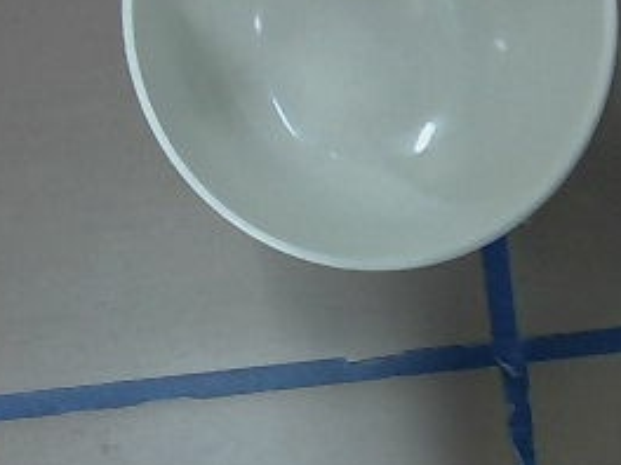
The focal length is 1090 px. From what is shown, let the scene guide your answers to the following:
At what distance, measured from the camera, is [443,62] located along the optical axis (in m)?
0.404

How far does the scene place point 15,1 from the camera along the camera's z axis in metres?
0.419

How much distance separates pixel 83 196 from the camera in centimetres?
42.2

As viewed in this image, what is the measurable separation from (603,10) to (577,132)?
0.124 feet

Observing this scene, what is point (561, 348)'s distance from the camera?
41.0 cm

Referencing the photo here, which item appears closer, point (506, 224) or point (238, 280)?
point (506, 224)

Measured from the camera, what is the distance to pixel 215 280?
42.1cm

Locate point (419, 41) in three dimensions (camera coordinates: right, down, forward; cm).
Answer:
(4.1, -7.0, 40.6)

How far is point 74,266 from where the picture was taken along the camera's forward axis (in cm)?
42.4

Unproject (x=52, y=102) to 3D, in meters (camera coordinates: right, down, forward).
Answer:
(-0.094, -0.048, 0.420)

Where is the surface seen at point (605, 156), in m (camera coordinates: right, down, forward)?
(0.111, -0.029, 0.405)

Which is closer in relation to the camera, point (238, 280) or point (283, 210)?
point (283, 210)

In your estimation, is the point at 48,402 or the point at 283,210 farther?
the point at 48,402

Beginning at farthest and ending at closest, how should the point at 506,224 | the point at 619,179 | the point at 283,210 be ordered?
the point at 619,179 > the point at 283,210 > the point at 506,224

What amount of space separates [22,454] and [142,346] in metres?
0.063

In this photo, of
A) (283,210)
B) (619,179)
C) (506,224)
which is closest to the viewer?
(506,224)

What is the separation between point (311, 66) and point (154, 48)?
7.2 cm

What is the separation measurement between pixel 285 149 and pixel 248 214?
0.061 meters

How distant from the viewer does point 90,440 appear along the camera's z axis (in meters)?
0.428

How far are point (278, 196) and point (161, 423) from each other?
10.8 centimetres

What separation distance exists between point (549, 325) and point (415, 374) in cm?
5.5

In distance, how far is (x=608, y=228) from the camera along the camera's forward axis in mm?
406

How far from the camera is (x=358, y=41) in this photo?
410mm
